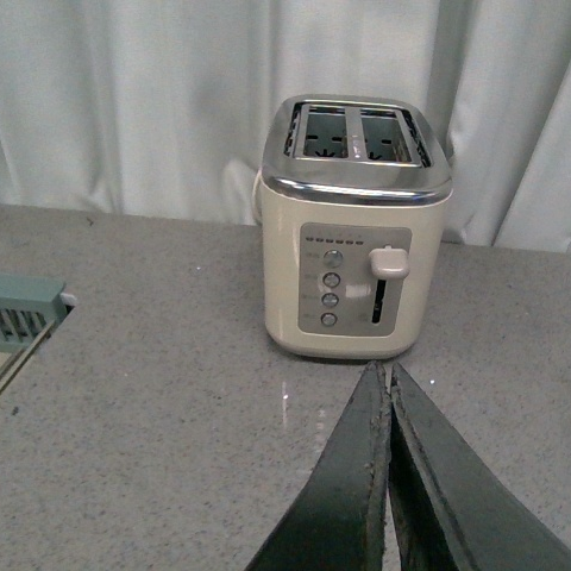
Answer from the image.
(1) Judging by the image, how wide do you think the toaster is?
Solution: 13.9cm.
